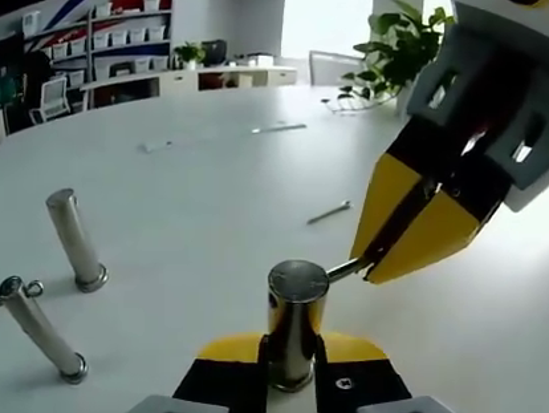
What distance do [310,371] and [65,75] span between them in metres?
5.251

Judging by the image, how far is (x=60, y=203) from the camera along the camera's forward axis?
0.123 meters

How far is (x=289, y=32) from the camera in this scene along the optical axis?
3.751 meters

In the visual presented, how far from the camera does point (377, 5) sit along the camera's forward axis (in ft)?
7.337

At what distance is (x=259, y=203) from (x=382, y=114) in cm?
61.0

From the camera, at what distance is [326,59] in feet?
4.964

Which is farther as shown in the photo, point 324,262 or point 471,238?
point 324,262

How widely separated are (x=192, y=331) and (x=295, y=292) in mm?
82

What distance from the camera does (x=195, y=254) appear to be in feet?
0.631

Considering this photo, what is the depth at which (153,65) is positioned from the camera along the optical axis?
4.089 m

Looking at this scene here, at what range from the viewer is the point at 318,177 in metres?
0.314

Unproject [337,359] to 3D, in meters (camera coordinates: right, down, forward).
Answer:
(0.020, 0.050, 0.081)

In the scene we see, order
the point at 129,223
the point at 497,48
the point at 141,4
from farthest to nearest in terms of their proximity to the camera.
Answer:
the point at 141,4, the point at 129,223, the point at 497,48

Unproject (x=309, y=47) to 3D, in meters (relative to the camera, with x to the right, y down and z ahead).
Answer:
(0.478, -2.253, 3.503)

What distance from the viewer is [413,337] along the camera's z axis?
0.436ft

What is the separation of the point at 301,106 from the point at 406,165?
0.650 meters

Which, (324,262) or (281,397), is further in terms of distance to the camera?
(324,262)

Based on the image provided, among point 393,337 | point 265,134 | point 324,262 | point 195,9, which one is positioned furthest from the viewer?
point 195,9

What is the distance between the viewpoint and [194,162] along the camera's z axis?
1.114ft

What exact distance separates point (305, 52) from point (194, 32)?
91.36 inches

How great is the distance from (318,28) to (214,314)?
402.4 centimetres

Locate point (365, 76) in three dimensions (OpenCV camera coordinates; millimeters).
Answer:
(238, -347, 663)

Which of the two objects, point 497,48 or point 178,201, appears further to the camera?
point 178,201
